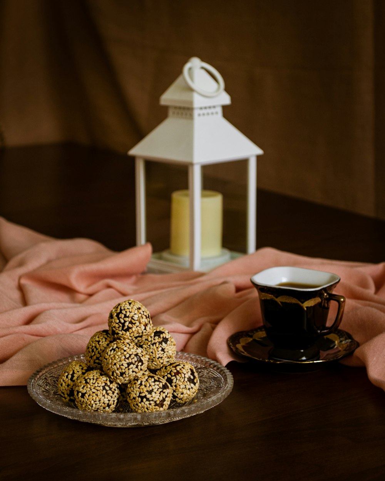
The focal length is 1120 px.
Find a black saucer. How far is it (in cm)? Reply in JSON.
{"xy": [265, 346], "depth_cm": 104.8}
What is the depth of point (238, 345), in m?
1.054
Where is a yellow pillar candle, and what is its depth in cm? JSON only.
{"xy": [206, 221], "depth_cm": 138.2}
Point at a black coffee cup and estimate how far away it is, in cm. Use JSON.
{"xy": [297, 309], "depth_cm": 100.7}
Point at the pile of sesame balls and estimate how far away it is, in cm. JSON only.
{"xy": [129, 366], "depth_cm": 90.9}
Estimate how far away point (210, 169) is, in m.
1.364
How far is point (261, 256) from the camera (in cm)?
134.0
